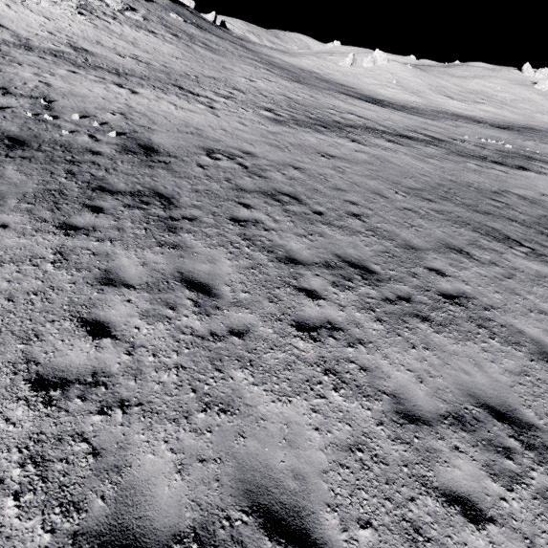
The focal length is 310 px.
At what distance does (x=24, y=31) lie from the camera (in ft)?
76.6

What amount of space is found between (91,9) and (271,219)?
40.8m

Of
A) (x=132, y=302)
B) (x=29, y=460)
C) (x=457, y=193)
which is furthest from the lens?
(x=457, y=193)

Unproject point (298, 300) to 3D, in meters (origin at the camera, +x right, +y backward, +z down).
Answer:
(0.52, -6.47, 0.57)

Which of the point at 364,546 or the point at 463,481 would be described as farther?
the point at 463,481

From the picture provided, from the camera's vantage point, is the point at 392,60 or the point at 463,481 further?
the point at 392,60

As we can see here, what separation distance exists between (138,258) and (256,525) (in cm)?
523

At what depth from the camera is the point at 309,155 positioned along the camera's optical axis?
15.0 meters

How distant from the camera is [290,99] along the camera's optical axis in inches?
1033

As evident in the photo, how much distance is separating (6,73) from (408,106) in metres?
48.0

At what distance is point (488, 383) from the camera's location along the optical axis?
5.67 meters

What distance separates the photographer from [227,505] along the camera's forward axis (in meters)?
3.46

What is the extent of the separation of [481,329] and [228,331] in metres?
5.60

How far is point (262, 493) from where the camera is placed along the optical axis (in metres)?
3.61

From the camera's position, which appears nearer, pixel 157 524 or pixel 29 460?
pixel 157 524

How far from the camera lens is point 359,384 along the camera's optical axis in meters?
5.09

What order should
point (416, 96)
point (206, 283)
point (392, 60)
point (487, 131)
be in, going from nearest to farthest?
point (206, 283) < point (487, 131) < point (416, 96) < point (392, 60)

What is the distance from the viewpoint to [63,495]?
3233 millimetres

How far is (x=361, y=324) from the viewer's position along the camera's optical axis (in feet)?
20.5

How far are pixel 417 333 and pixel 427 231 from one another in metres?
5.33

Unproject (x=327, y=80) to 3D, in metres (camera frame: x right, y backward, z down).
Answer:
(8.84, -51.30, -32.14)

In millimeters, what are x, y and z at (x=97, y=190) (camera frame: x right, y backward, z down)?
(-4970, -8484, -2330)

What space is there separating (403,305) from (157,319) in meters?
5.26
